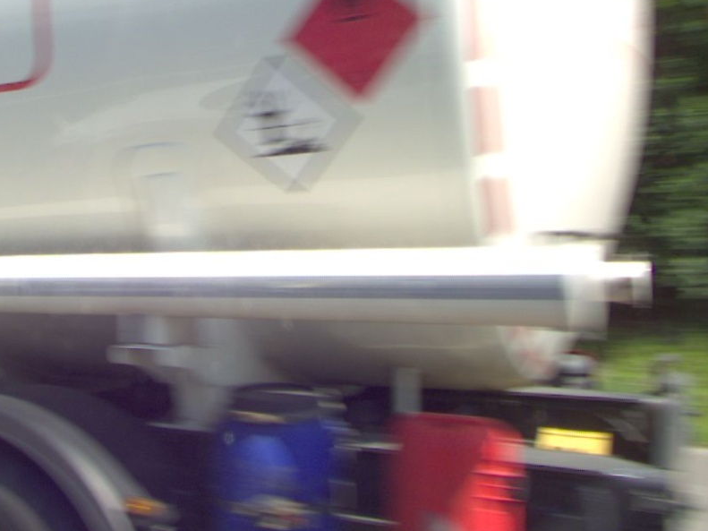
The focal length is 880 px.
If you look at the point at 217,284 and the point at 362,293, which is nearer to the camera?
the point at 217,284

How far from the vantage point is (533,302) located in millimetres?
1838

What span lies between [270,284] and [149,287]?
0.61 m

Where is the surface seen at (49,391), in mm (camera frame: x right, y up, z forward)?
(-1322, -538, 3682)

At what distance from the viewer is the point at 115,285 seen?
7.01 feet

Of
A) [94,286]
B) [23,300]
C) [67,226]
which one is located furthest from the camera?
[67,226]

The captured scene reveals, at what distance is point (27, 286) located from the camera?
226 centimetres

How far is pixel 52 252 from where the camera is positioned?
2.54 m

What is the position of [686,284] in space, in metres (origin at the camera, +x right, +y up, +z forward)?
(0.61, -0.04, 1.84)

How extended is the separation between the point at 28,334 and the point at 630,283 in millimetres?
1839

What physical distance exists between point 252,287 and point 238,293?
0.23 feet

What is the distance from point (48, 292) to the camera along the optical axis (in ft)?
7.33

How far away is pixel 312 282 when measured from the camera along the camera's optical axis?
6.42 feet

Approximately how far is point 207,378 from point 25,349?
1.95 feet

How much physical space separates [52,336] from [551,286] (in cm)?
137

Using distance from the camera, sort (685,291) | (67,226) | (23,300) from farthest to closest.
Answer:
(67,226) → (23,300) → (685,291)

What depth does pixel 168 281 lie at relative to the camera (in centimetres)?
211

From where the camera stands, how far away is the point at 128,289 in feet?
8.33

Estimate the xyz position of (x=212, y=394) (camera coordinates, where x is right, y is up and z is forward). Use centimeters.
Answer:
(-45, -40, 279)

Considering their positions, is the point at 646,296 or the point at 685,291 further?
the point at 646,296

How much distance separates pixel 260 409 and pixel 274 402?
10.1 inches

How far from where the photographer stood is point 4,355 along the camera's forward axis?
2866 mm

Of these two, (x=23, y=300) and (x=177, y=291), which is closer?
(x=177, y=291)
